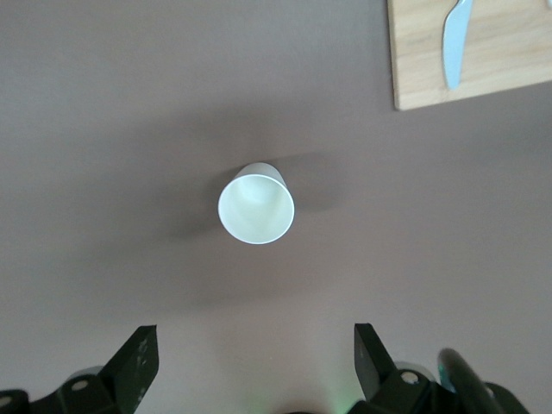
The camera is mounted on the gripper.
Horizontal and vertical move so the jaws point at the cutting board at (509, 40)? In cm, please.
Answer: right by 24.9 centimetres, then up by 20.9 centimetres
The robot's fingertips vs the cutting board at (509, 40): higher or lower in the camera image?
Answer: lower
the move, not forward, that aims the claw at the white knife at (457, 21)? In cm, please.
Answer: right by 19.1 centimetres, then up by 22.6 centimetres
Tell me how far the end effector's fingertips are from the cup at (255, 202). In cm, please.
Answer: 26.0 centimetres
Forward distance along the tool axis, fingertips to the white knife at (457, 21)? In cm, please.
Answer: 19.1 centimetres
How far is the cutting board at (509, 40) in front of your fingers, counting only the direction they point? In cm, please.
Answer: 19.7 centimetres
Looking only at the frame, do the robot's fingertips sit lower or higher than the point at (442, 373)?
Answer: higher
